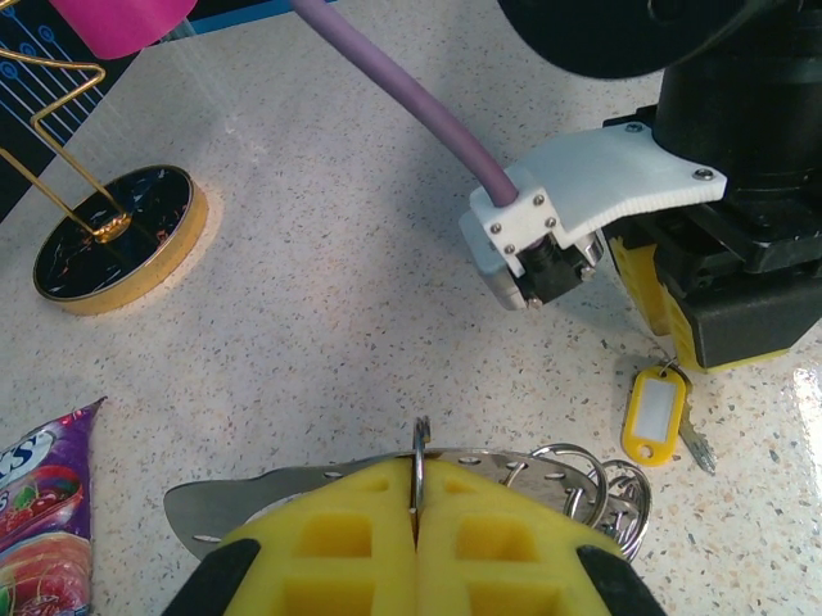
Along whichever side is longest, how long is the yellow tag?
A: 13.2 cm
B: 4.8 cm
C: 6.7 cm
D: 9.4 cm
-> B
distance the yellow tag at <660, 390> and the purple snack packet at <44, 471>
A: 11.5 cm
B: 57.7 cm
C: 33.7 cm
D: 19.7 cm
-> C
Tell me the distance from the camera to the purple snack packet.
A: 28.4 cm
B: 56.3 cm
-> A
